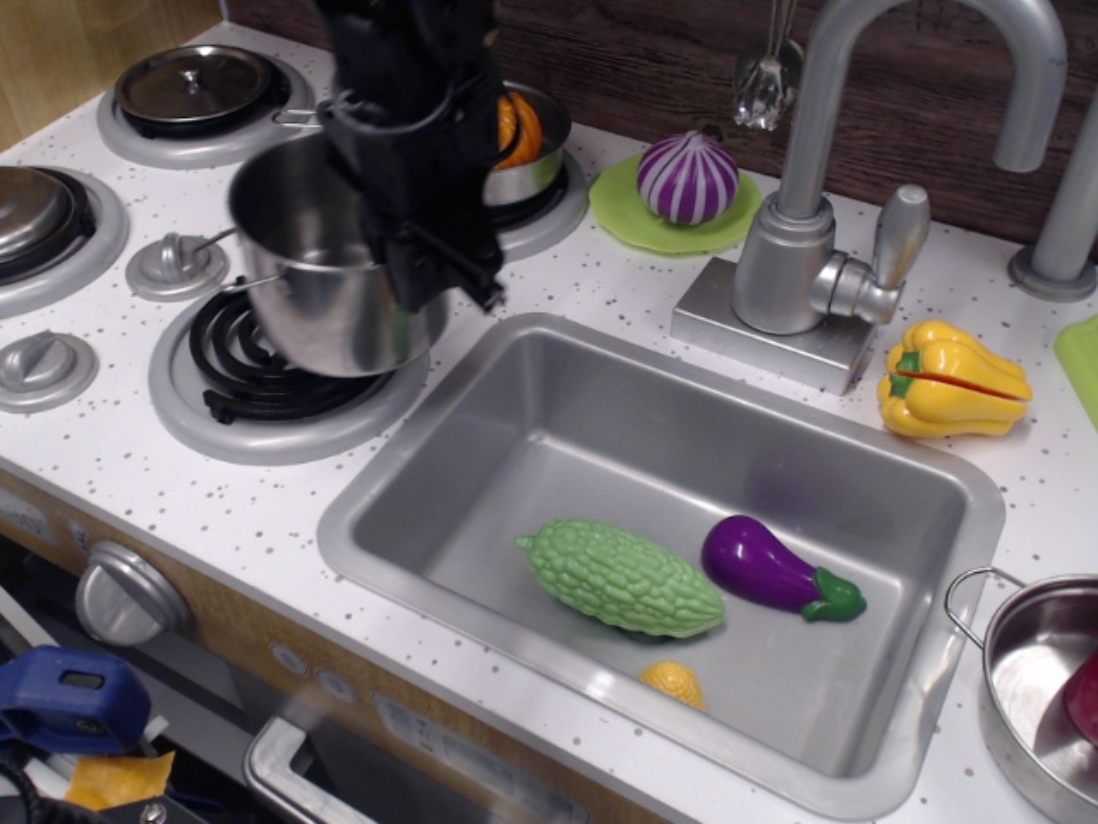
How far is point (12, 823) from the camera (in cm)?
26.1
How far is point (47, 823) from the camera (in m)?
0.261
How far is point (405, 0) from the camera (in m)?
0.283
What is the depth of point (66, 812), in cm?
26.3
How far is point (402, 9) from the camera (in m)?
0.284
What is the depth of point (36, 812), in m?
0.263
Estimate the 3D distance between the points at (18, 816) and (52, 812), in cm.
0.8
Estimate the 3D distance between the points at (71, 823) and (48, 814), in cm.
0.7
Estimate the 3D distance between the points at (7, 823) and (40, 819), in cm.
0.8
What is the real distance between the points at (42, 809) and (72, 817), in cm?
0.9
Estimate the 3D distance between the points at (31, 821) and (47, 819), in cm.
0.4
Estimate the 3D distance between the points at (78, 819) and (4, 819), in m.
0.018
